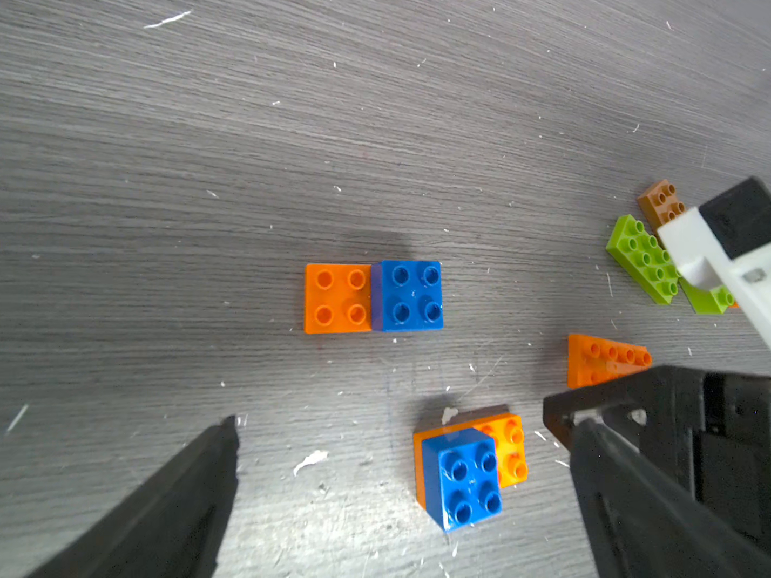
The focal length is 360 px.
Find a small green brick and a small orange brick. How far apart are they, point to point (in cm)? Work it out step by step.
Small green brick: pixel (635, 250), depth ≈ 27.1 cm
Small orange brick: pixel (337, 284), depth ≈ 18.2 cm
Gap across the image ≈ 21.0 cm
Depth gap = 27.1 - 18.2 = 8.9 cm
Distance = sqrt(gap across the image^2 + depth gap^2) = sqrt(21.0^2 + 8.9^2) = 22.8 cm
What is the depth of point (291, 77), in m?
0.203
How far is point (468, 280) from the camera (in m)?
0.224
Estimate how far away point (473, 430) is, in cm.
19.0
